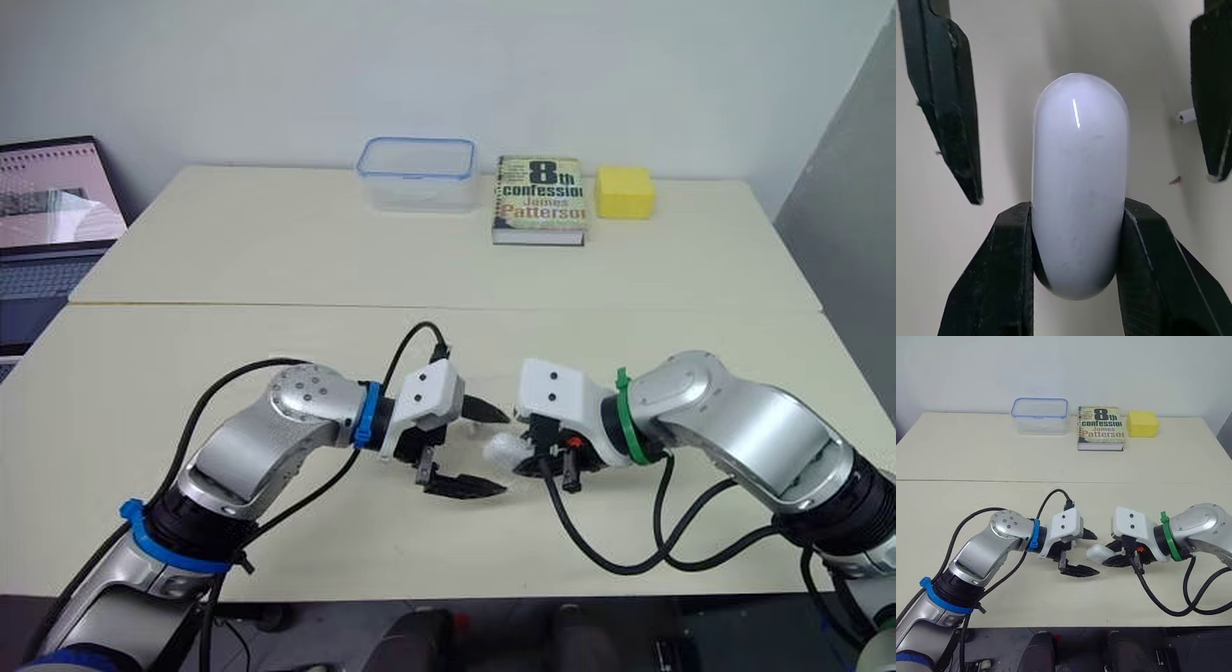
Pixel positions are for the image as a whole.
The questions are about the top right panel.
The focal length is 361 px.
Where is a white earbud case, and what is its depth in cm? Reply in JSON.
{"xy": [1080, 184], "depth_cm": 7.3}
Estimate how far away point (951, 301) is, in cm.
6.4
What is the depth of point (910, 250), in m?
0.18
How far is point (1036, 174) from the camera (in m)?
0.08
